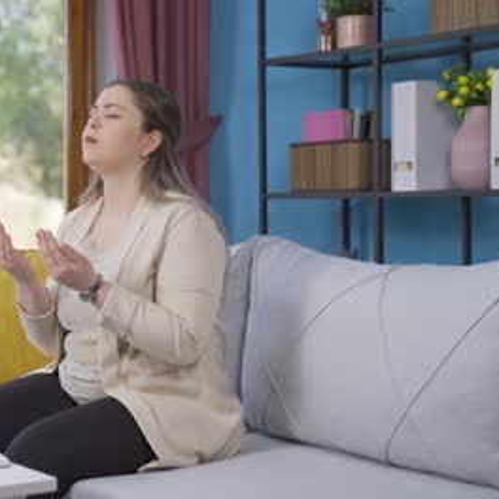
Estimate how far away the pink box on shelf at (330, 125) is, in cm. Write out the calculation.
Edges: (302, 126), (352, 123)
Real size ≈ 14.7 cm
Apparent size = √((352 - 302)² + (126 - 123)²) = 50 px
Focal length ≈ 1210 px
Depth = focal length · real size / apparent size = 1210 · 14.7 / 50 = 355.7 cm
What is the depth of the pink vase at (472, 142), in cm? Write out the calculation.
Edges: (471, 106), (469, 189)
Real size ≈ 21.7 cm
Apparent size = √((471 - 469)² + (189 - 106)²) = 83 px
Depth = focal length · real size / apparent size = 1210 · 21.7 / 83 = 316.3 cm
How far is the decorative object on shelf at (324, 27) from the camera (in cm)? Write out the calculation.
Edges: (323, 3), (324, 51)
Real size ≈ 14.4 cm
Apparent size = √((324 - 323)² + (51 - 3)²) = 48 px
Depth = focal length · real size / apparent size = 1210 · 14.4 / 48 = 363.0 cm
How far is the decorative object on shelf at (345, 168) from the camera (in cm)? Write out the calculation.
Edges: (289, 166), (390, 164)
Real size ≈ 29.5 cm
Apparent size = √((390 - 289)² + (166 - 164)²) = 101 px
Depth = focal length · real size / apparent size = 1210 · 29.5 / 101 = 353.4 cm
